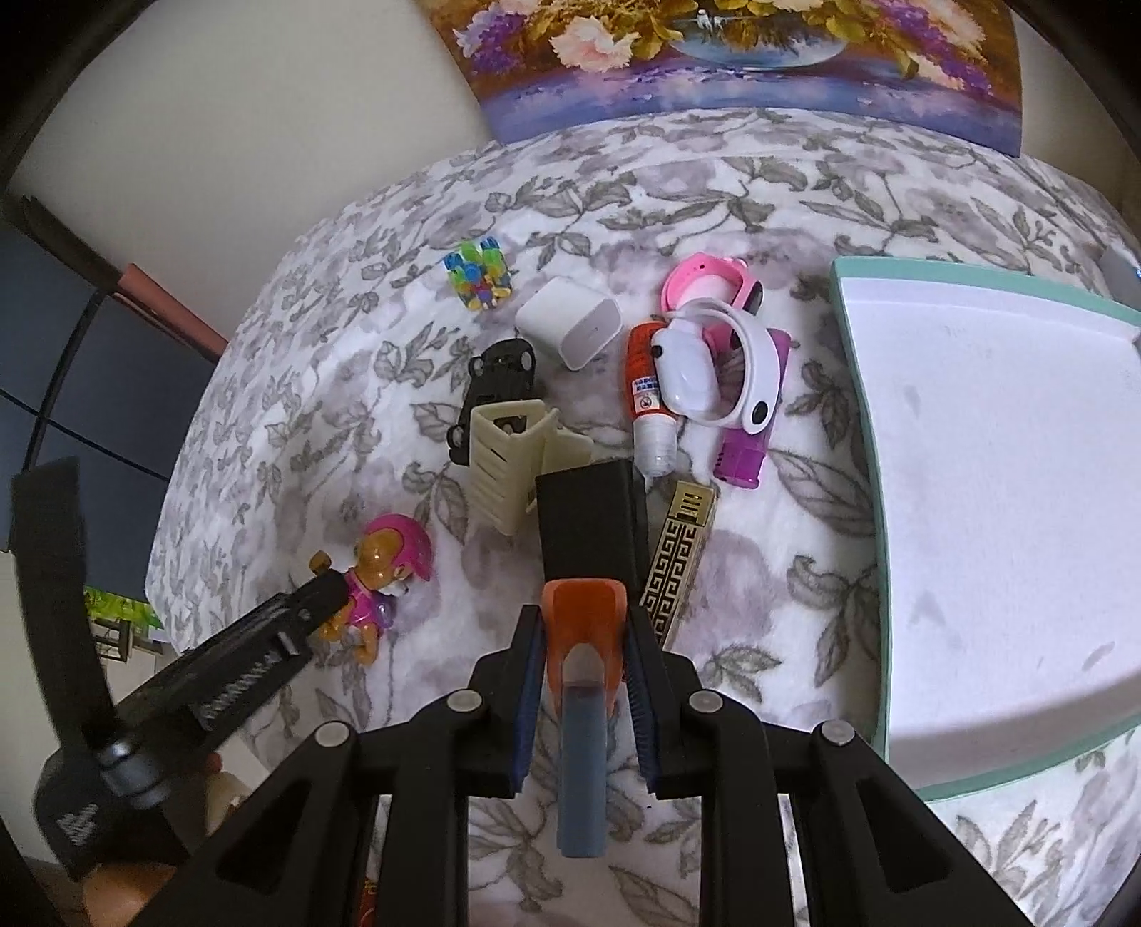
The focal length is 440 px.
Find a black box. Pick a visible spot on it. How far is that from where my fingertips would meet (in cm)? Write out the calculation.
Where the fingertips would meet: pixel (582, 623), depth ≈ 12.9 cm
Black box: pixel (587, 528), depth ≈ 16.7 cm
Forward = object depth - fingertip depth = 16.7 - 12.9 = 3.8 cm
Right of the fingertips ≈ 0.3 cm
Down from the fingertips ≈ -2.7 cm
Total distance = √(forward² + right² + down²) = √(3.8² + 0.3² + (-2.7)²) = 4.7 cm
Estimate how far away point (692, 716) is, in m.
0.069
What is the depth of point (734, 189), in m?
0.232
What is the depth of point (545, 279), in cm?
26.5
